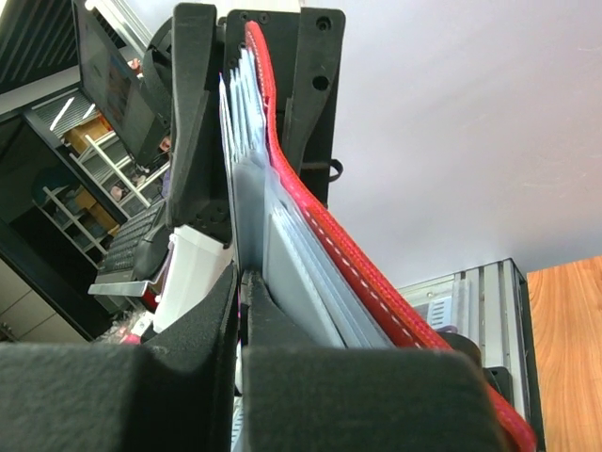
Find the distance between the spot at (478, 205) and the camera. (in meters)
0.633 m
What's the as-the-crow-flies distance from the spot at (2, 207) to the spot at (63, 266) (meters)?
0.802 m
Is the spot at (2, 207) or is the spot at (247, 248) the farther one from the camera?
the spot at (2, 207)
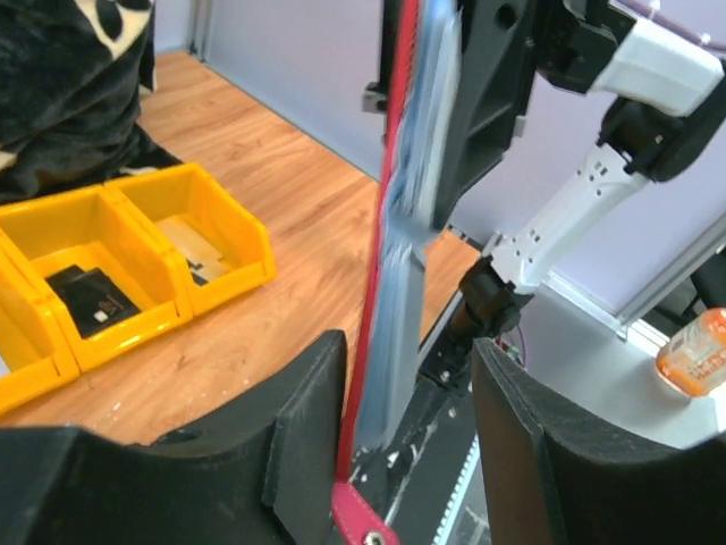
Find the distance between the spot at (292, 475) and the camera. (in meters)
0.082 m
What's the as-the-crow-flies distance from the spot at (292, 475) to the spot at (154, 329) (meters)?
0.494 m
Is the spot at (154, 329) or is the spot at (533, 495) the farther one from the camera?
the spot at (154, 329)
